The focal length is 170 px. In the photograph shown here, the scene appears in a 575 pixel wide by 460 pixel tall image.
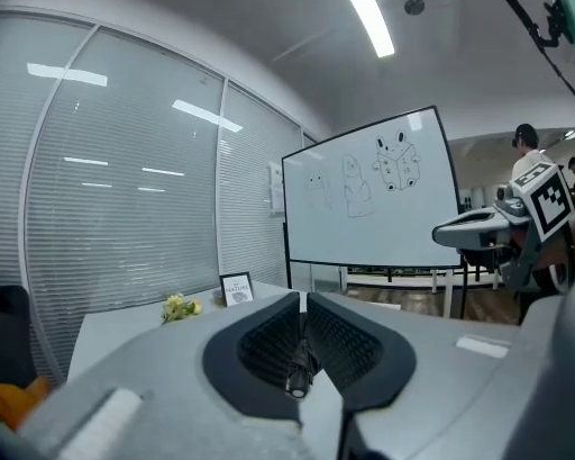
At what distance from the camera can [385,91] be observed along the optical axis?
2.073m

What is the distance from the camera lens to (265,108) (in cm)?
153.7

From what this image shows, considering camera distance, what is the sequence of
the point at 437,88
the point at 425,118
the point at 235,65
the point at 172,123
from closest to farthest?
the point at 425,118 < the point at 172,123 < the point at 235,65 < the point at 437,88

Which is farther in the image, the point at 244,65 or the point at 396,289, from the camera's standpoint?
the point at 396,289

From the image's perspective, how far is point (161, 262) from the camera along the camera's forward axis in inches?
33.88

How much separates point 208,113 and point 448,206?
168.9 centimetres

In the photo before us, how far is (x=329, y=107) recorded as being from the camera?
2.770 m

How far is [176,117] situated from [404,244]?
64.40 inches

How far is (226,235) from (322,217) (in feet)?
2.335

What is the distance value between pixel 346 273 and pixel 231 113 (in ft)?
9.132

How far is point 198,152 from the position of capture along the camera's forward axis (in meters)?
1.028

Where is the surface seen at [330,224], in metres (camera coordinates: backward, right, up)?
(-1.172, 0.305, 0.037)

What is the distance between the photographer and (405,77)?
5.696ft

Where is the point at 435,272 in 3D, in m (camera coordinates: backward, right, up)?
(-1.795, 1.955, -0.630)

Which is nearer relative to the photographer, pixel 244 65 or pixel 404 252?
pixel 404 252

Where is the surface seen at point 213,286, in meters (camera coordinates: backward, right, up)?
(-1.106, -0.499, -0.386)

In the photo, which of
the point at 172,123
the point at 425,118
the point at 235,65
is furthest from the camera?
the point at 235,65

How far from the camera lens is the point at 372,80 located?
201.6 cm

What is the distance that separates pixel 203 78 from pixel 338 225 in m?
1.573

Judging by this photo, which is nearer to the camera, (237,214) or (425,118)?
(425,118)

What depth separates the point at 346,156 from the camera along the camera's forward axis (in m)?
1.049

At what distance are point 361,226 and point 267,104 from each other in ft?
5.207

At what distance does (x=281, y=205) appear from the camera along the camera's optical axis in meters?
1.646
